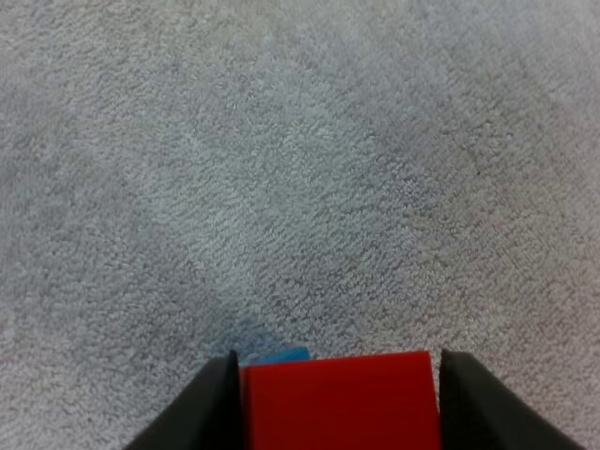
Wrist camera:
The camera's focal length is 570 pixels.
lens-to-spot at (121,55) distance	0.22 meters
lens-to-red cube seen at (340,400) distance	0.10 meters
lens-to-spot at (348,168) distance	0.22 meters
lens-to-spot at (240,292) distance	0.21 meters
lens-to-spot at (217,207) distance	0.21 meters
